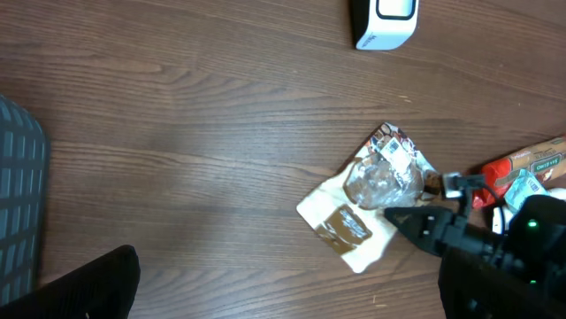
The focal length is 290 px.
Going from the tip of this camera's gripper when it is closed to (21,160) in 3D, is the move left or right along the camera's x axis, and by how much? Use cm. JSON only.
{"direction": "left", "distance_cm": 26.7}

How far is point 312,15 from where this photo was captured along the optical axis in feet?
1.579

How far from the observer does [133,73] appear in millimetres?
399

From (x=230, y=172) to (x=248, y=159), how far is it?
33mm

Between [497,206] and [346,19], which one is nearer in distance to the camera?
[346,19]

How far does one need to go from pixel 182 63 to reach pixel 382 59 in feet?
1.120

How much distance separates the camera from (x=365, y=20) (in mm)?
453

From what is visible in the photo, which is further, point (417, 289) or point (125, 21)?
point (417, 289)

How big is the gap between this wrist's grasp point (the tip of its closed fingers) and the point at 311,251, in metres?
0.380

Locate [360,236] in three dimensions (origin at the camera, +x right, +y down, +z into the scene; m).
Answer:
(0.126, 0.127, 0.480)

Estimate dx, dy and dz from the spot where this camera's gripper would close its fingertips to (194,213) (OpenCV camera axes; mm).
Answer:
(-129, 43, 315)

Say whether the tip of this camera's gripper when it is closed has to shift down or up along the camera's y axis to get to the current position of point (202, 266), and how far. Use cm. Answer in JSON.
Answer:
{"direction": "down", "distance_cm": 11.8}

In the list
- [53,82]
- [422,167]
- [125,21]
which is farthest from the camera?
[422,167]

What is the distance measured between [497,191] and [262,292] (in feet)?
1.476

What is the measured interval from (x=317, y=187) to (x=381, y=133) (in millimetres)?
153

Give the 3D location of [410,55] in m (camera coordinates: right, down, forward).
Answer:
(0.235, -0.195, 0.534)

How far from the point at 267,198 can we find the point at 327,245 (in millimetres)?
126

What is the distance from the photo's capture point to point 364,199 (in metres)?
0.486

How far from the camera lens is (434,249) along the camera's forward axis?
1.304ft

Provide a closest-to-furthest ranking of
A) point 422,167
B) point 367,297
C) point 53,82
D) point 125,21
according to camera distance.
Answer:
1. point 53,82
2. point 125,21
3. point 367,297
4. point 422,167

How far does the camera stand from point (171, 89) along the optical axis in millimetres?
412

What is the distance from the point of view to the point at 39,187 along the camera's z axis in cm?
34.2

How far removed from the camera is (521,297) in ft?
0.202

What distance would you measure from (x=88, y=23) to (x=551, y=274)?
2.182ft

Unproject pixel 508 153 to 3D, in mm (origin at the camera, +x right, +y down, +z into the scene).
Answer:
(463, -13, 588)

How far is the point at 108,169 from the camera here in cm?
38.3

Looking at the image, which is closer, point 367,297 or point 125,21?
point 125,21
